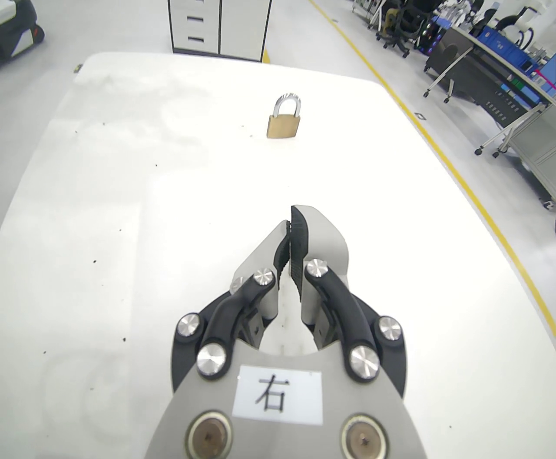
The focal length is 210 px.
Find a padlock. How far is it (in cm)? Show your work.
Pixel: (282, 126)
Endpoints: (281, 138), (288, 93)
Span in the image = sqrt((288 - 281)^2 + (138 - 93)^2) = 46 px
Actual span ≈ 5.9 cm
Depth = focal length * actual span / span in the image = 210 * 5.9 / 46 = 26.9 cm
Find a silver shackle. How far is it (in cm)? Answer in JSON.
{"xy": [292, 96], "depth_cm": 26.6}
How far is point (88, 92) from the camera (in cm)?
28.6
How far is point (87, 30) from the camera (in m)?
1.667
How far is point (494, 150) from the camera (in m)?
2.132
